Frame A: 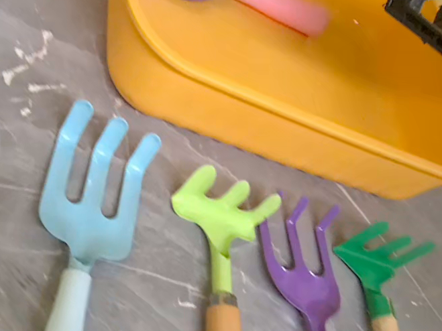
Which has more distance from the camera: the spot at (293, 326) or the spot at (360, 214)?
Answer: The spot at (360, 214)
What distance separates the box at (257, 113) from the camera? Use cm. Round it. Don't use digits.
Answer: Thirty-three centimetres
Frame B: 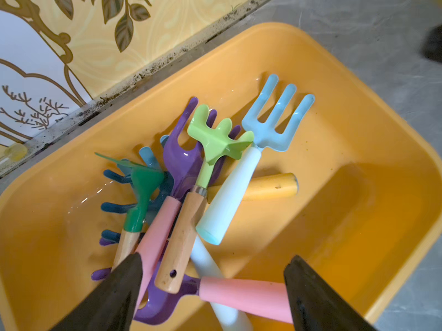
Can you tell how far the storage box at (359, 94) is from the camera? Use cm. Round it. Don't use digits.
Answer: Twenty centimetres
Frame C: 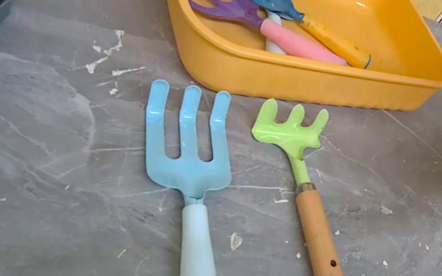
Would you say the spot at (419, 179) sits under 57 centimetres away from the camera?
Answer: Yes
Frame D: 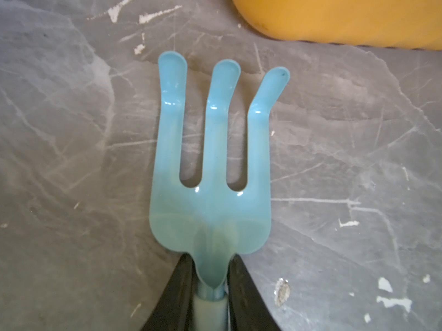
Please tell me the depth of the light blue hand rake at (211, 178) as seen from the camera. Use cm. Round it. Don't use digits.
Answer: Ten centimetres
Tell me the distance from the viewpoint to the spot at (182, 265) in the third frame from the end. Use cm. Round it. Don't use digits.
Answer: Fifteen centimetres
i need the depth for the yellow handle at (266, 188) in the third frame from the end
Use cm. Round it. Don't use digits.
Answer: Twenty-two centimetres
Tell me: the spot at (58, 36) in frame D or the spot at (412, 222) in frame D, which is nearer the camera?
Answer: The spot at (58, 36) in frame D
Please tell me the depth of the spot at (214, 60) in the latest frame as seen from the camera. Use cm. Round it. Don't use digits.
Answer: Twelve centimetres
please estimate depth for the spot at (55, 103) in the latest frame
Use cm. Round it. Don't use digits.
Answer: Nine centimetres
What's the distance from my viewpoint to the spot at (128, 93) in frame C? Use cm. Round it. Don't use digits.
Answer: Thirty-seven centimetres
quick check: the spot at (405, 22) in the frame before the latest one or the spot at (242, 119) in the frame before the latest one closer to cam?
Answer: The spot at (242, 119) in the frame before the latest one
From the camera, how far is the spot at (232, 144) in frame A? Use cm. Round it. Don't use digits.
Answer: Thirty-seven centimetres
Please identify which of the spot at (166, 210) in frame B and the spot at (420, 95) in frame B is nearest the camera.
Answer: The spot at (166, 210) in frame B
